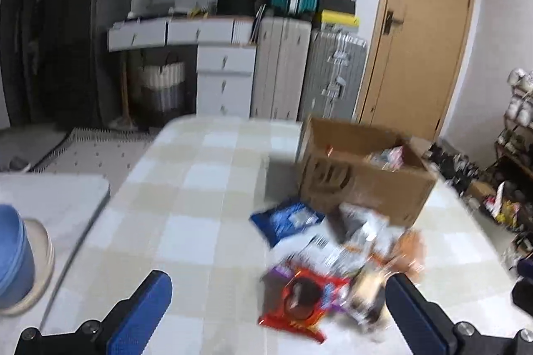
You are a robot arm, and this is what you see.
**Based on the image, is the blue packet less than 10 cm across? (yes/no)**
Yes

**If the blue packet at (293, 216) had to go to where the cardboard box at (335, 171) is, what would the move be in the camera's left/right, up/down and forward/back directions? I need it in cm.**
Right by 6.1 cm / up by 6.5 cm / forward by 0.2 cm

